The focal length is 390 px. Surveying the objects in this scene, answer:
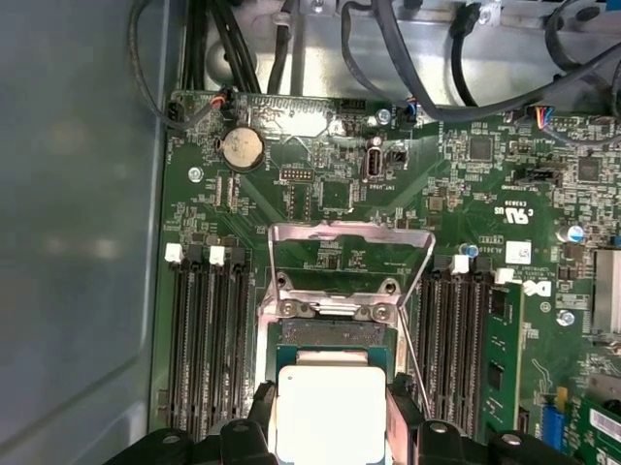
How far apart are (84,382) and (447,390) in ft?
0.538

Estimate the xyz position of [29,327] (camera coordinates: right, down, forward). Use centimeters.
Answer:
(-7.9, 2.5, 10.7)

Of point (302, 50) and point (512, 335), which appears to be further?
point (302, 50)

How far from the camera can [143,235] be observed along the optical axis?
18.1cm

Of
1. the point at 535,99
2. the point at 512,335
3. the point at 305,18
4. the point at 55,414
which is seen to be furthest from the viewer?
the point at 305,18

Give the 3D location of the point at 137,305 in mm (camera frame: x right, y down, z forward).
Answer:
(-81, 32, 179)

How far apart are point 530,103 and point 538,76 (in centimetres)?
3.7

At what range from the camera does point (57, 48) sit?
10.8cm

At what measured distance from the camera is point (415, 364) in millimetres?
195

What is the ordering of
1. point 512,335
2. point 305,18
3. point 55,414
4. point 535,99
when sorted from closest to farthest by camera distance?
point 55,414 < point 512,335 < point 535,99 < point 305,18

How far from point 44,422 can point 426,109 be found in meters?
0.188

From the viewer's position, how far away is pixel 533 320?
0.199 meters

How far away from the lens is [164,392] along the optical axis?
19.3 centimetres

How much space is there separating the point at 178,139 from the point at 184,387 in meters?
0.127

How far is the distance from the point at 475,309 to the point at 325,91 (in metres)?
0.141

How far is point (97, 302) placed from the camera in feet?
0.471

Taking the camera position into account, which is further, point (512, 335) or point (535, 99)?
point (535, 99)

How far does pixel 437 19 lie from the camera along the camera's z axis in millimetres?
213

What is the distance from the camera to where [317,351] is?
0.521ft

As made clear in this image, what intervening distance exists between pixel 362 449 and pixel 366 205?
11.1 cm

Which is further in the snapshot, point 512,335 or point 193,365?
point 193,365

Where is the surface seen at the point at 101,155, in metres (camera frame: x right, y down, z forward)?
(-0.075, -0.030, 0.138)

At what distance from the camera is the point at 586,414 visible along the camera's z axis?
0.565 feet
